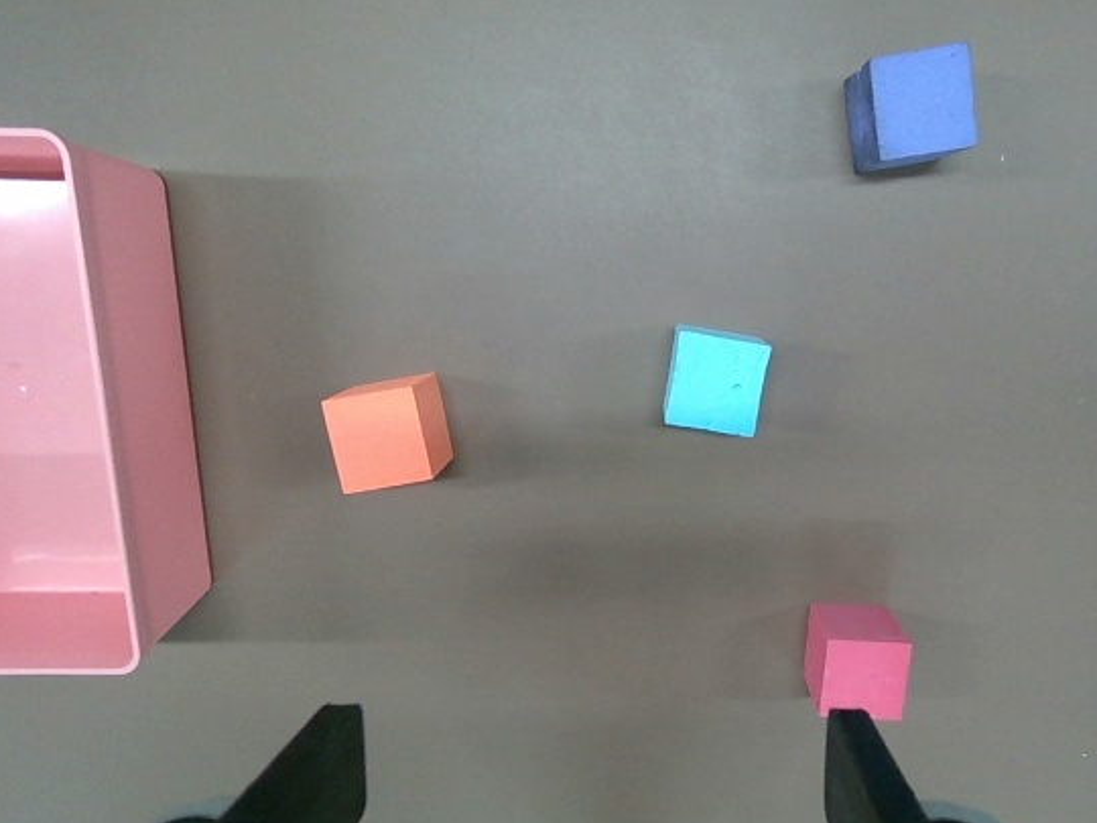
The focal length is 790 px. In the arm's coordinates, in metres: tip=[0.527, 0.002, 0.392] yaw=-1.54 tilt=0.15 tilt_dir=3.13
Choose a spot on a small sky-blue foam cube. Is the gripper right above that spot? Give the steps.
Small sky-blue foam cube: pixel (716, 368)
Where the gripper would land: (637, 386)
Error right in the image ≈ 0.051 m
Error up in the image ≈ 0.021 m
Image right, in the arm's axes = (cos(yaw), sin(yaw)) = (cos(-1.54), sin(-1.54)) = (0.031, -1.000)
Image up, in the arm's axes = (-sin(yaw), cos(yaw)) = (1.000, 0.031)
Move = error right × image right + error up × image up = 0.051 × (0.031, -1.000) + 0.021 × (1.000, 0.031) = (0.023, -0.050) m
New position = tip + move = (0.527, 0.002) + (0.023, -0.050) = (0.550, -0.048) m
Length of the move = √(0.023² + (-0.050)²) = 0.055 m
Lined up (within 0.02 m)? 0.055 ≥ 0.02, so no
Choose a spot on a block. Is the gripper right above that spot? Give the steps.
Block: pixel (911, 100)
Where the gripper would land: (637, 386)
Error right in the image ≈ 0.165 m
Error up in the image ≈ 0.177 m
Image right, in the arm's axes = (cos(yaw), sin(yaw)) = (cos(-1.54), sin(-1.54)) = (0.031, -1.000)
Image up, in the arm's axes = (-sin(yaw), cos(yaw)) = (1.000, 0.031)
Move = error right × image right + error up × image up = 0.165 × (0.031, -1.000) + 0.177 × (1.000, 0.031) = (0.182, -0.160) m
New position = tip + move = (0.527, 0.002) + (0.182, -0.160) = (0.709, -0.158) m
Length of the move = √(0.182² + (-0.160)²) = 0.242 m
Lined up (within 0.02 m)? 0.242 ≥ 0.02, so no
